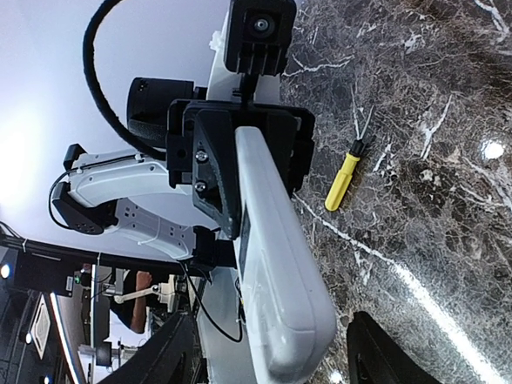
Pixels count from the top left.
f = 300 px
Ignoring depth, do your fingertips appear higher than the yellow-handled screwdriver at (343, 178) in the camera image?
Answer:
no
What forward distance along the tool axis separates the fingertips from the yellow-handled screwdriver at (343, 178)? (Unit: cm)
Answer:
26.9
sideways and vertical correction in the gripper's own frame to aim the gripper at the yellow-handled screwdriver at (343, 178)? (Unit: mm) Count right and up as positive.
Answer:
(+91, -75)
